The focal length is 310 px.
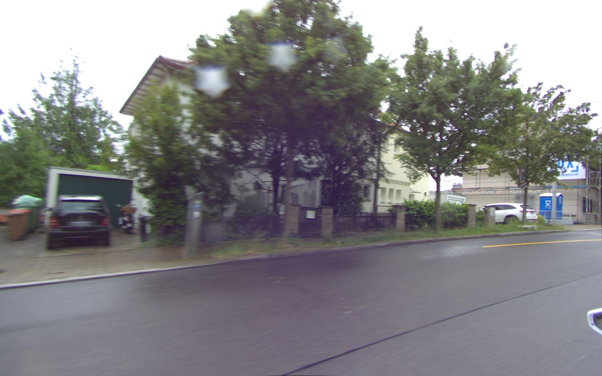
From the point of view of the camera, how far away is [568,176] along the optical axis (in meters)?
24.9

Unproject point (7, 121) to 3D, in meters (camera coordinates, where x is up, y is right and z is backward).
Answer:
(5.48, -24.50, -25.61)

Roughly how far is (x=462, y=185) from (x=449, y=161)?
23199 millimetres

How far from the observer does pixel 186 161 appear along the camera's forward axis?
371 inches

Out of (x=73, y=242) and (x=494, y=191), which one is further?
(x=494, y=191)

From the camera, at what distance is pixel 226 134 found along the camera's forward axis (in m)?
9.76

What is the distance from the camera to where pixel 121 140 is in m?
8.65

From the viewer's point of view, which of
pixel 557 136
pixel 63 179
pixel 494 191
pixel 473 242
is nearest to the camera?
pixel 473 242

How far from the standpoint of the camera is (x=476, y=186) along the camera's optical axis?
3163 centimetres

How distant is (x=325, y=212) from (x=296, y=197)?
2411 mm

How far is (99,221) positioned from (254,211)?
5.71 metres

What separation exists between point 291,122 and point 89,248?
24.0 feet

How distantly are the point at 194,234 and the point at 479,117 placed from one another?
11.0 meters

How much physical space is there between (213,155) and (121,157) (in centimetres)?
274

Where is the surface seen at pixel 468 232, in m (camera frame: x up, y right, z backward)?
(-1.56, 6.42, -11.99)

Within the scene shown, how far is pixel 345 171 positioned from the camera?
13741mm

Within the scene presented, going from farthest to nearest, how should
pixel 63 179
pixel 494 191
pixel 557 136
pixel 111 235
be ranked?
1. pixel 494 191
2. pixel 557 136
3. pixel 63 179
4. pixel 111 235

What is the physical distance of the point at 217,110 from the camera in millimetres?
7147

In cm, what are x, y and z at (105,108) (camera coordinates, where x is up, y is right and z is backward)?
(753, -1894, -2956)

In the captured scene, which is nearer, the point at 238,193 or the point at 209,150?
the point at 209,150

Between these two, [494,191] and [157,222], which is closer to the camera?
[157,222]

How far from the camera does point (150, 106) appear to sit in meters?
8.91

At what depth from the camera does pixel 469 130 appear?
10.9 m
